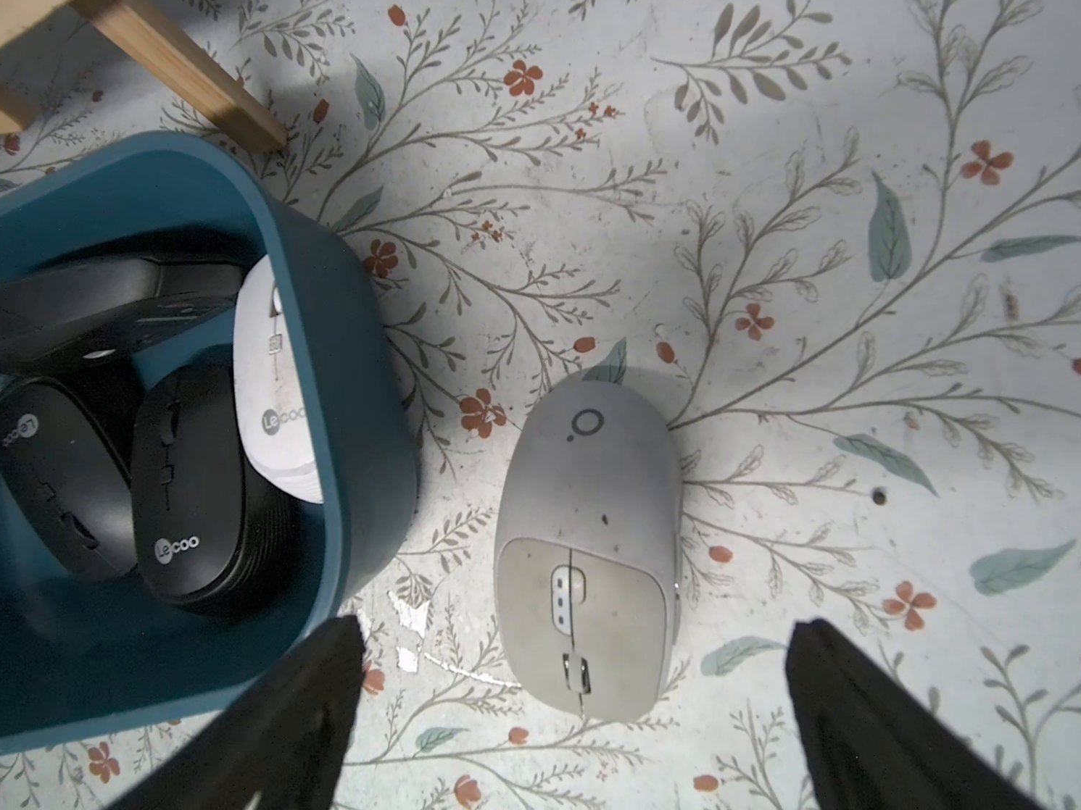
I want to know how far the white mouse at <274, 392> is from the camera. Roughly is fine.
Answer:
The camera sees the white mouse at <274, 392> at a depth of 7 inches.
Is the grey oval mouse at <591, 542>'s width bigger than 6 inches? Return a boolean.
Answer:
false
